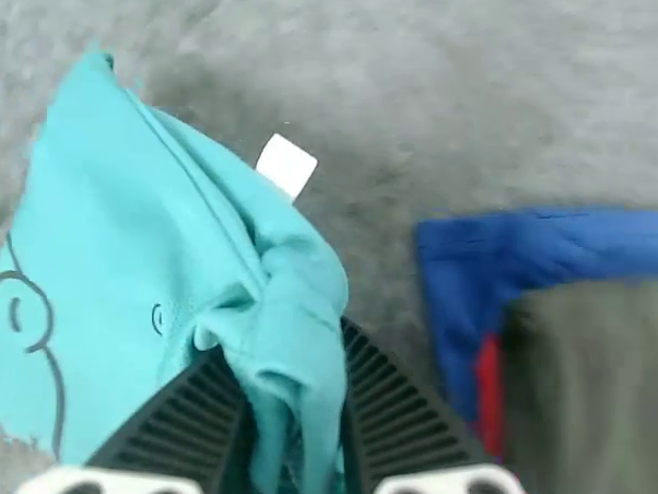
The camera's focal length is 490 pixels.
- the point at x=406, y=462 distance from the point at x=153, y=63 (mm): 200
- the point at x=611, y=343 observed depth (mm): 154
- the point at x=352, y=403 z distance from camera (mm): 97
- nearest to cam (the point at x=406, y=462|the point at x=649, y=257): point at x=406, y=462
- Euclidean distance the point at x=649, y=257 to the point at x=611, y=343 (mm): 79
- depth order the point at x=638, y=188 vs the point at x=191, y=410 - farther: point at x=638, y=188
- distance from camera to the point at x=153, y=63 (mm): 218
